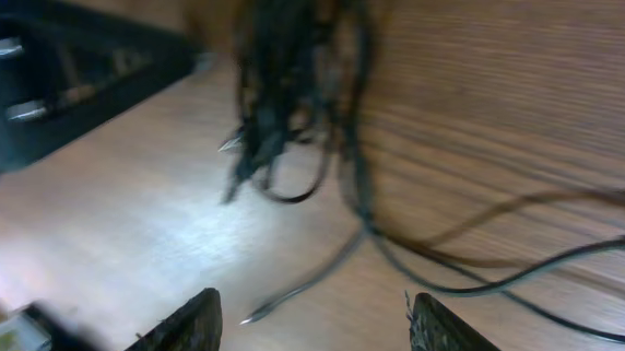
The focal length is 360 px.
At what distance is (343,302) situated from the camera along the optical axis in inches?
9.07

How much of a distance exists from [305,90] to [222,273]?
163 millimetres

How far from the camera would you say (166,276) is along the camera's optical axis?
0.32 m

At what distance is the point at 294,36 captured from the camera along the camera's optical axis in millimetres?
206

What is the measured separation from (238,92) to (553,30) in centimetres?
18.0

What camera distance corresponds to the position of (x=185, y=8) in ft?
0.83

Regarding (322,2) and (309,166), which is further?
(309,166)

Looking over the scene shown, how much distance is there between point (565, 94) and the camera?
151mm

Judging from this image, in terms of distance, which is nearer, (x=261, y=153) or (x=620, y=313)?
(x=620, y=313)

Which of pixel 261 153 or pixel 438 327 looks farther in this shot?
pixel 261 153

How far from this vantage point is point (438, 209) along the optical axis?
18.8 cm

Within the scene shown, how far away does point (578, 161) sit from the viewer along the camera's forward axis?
153 mm

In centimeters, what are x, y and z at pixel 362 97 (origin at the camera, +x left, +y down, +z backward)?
(-2.8, -4.4, -19.9)

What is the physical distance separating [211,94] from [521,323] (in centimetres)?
23.7

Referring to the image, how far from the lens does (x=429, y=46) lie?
0.18 m

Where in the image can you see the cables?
(290, 81)

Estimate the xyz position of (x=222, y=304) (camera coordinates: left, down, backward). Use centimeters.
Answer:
(7.4, 10.6, -29.2)

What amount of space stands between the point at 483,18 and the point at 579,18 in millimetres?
37
